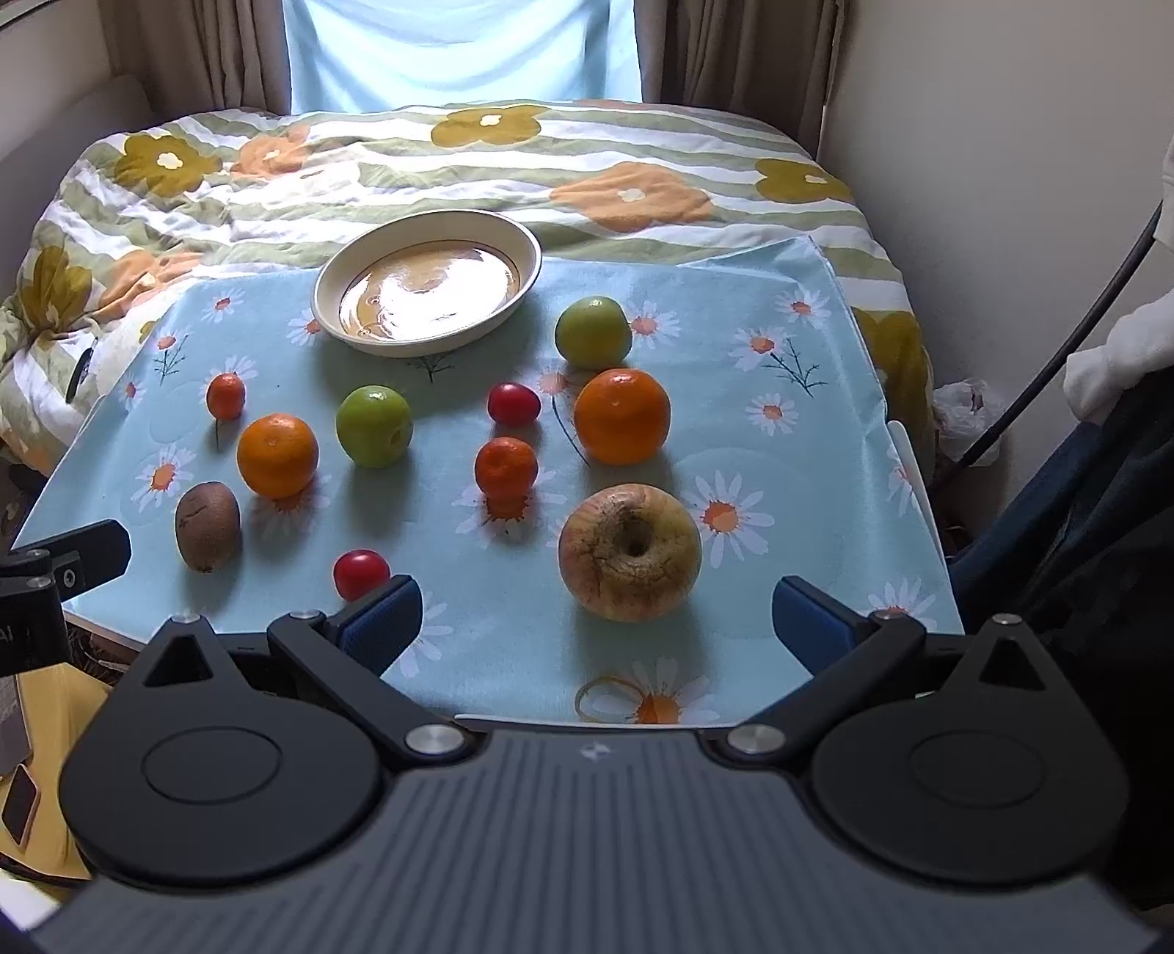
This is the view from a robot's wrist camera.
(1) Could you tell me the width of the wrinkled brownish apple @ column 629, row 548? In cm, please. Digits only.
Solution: 7.0
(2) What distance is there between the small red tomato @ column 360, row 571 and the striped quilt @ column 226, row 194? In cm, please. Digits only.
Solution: 121.0
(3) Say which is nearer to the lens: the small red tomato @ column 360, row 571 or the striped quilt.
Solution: small red tomato
